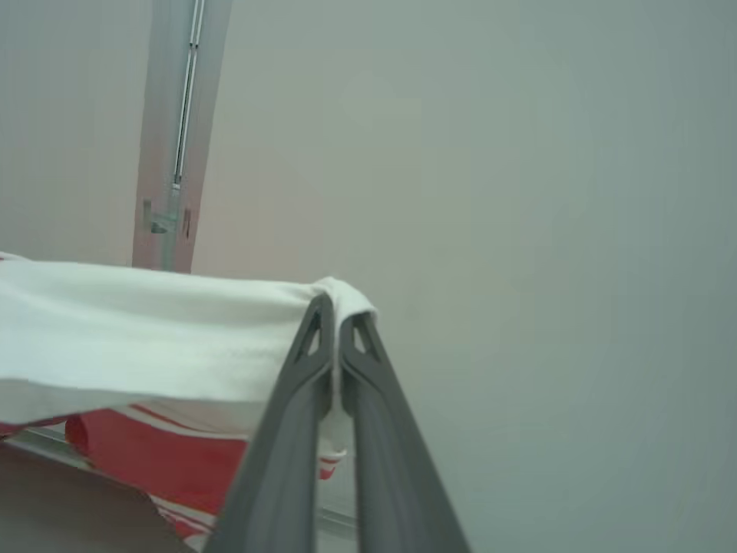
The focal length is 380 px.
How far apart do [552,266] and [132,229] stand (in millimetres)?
504

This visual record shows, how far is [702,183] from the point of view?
17.57 inches

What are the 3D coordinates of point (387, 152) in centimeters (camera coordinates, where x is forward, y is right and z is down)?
(41.5, 2.0, -13.4)

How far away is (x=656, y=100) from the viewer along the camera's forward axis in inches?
16.33

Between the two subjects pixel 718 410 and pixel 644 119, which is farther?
pixel 718 410

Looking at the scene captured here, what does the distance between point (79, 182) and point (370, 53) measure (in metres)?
0.362

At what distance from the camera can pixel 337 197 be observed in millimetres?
430

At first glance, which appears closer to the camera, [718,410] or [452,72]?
[452,72]

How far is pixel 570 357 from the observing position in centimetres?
50.7

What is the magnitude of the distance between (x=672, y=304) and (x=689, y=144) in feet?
0.608

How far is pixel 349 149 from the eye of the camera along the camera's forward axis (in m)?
0.412

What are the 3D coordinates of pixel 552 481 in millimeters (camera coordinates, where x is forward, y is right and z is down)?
(569, 263, 295)

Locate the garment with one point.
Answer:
[124, 337]

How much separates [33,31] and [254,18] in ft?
0.793

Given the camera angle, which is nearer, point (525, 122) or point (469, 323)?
point (525, 122)

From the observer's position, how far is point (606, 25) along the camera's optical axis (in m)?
0.389

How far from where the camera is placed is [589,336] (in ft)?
1.637

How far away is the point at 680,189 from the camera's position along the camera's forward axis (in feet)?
1.468
